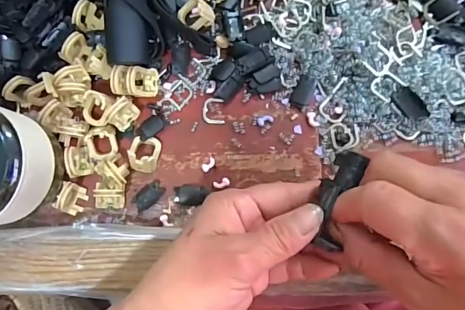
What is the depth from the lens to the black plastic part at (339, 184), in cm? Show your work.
Opposite edges: (351, 150), (321, 248)
True span across the view ≈ 5.5 cm
Span in the image = sqrt((351 - 321)^2 + (248 - 150)^2) = 102 px
Focal length ≈ 390 px
Depth = focal length * true span / span in the image = 390 * 5.5 / 102 = 21.0 cm
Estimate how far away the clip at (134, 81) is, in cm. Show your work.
Opposite edges: (109, 81), (159, 83)
True span across the view ≈ 3.7 cm
Span in the image = sqrt((159 - 109)^2 + (83 - 81)^2) = 50 px
Depth = focal length * true span / span in the image = 390 * 3.7 / 50 = 28.9 cm
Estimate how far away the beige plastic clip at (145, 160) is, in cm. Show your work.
Opposite edges: (150, 137), (150, 173)
True span across the view ≈ 2.6 cm
Span in the image = 173 - 137 = 36 px
Depth = focal length * true span / span in the image = 390 * 2.6 / 36 = 28.2 cm
